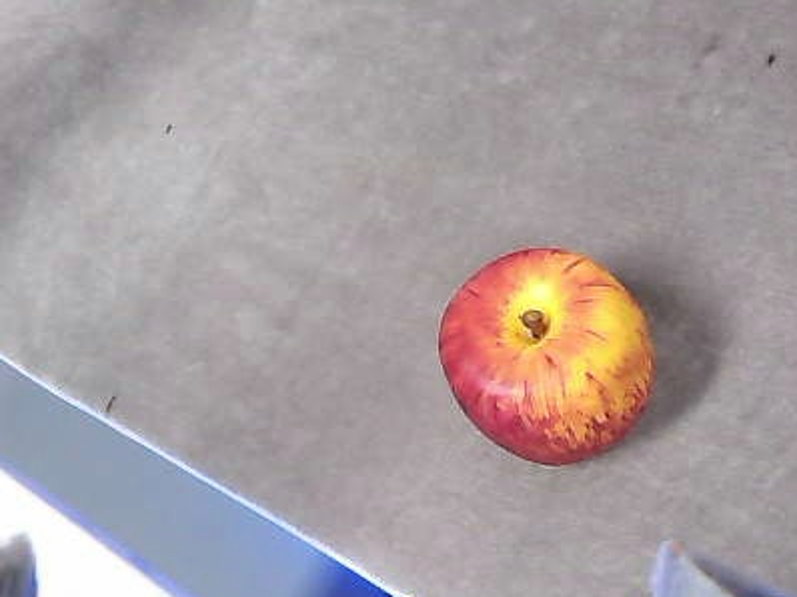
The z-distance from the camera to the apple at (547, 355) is 0.290 m.
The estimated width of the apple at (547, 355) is 0.076 m.
